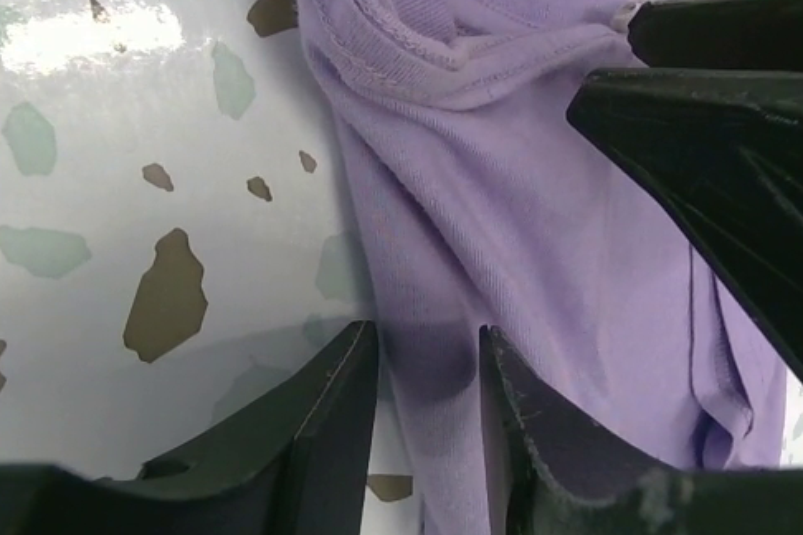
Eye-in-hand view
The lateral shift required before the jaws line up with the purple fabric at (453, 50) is 7 mm right.
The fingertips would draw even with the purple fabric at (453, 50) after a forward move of 33 mm.
